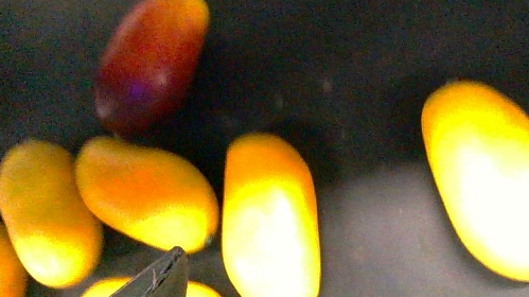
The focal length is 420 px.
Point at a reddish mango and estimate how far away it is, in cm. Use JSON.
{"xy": [151, 42], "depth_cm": 29.9}
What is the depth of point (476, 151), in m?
0.220
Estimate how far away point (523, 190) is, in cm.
21.2
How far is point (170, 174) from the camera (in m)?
0.279
